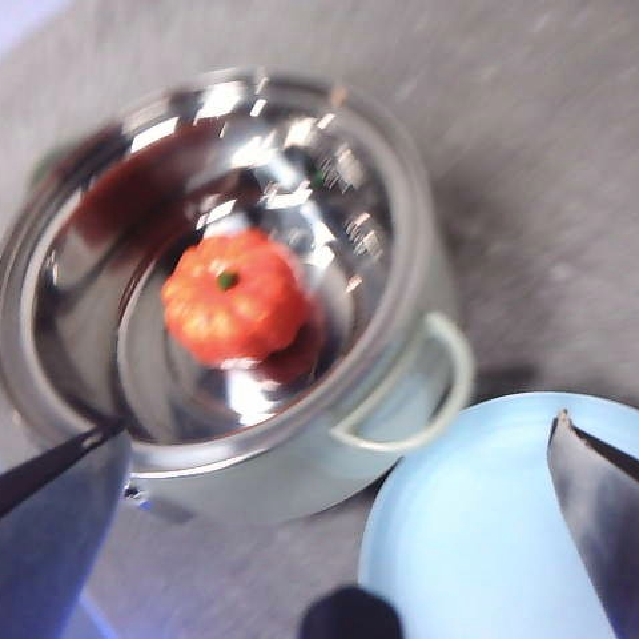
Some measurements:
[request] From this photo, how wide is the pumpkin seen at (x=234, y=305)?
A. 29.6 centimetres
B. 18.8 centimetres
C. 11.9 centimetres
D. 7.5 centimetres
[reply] D.
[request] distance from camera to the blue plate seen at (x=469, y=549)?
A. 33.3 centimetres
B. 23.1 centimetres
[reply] A.
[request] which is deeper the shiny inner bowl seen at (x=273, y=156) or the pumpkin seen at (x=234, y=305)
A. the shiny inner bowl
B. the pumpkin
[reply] A.
